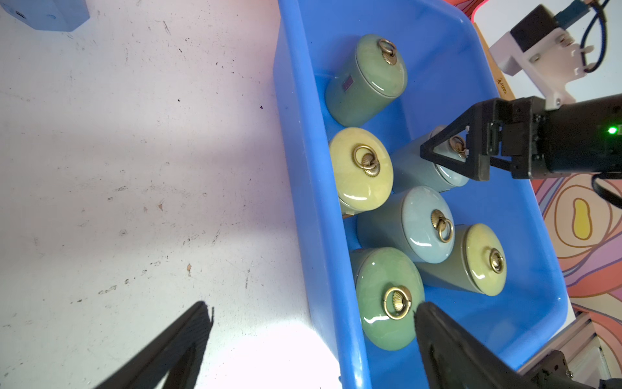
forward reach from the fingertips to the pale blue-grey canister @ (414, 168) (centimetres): 20.9
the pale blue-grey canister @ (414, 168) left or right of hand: right
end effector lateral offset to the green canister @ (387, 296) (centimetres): right: 6.5
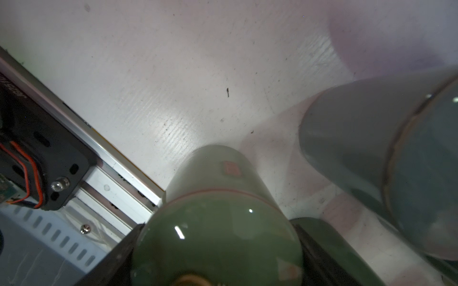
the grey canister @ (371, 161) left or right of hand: right
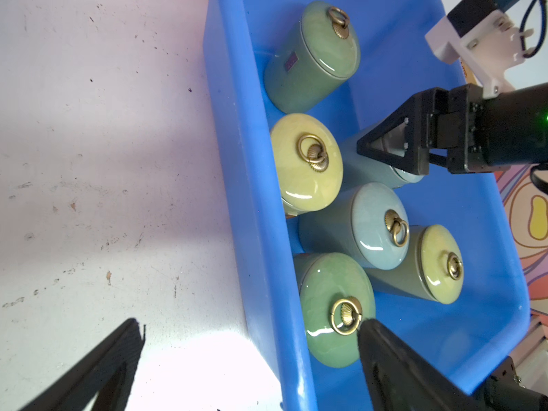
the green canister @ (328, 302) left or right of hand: right
